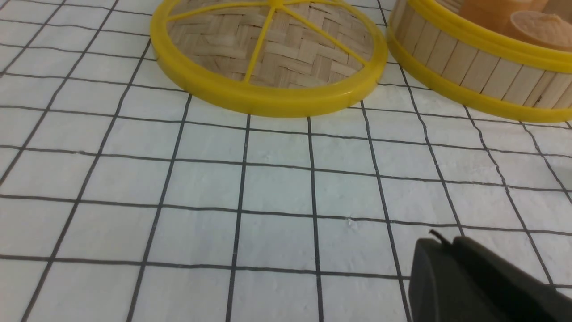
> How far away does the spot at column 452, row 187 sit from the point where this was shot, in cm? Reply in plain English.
That's 29.1 centimetres.
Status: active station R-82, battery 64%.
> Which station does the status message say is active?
The active station is R-82.
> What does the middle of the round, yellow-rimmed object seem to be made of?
It seems to be made of woven strips of plant material, such as bamboo.
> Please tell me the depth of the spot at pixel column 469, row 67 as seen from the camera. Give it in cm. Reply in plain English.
34.5 centimetres or so.
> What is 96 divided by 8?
It is 12.
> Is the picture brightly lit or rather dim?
The picture is rather dim, with the white tiles looking greyish.
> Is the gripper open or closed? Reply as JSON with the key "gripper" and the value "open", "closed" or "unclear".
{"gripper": "unclear"}
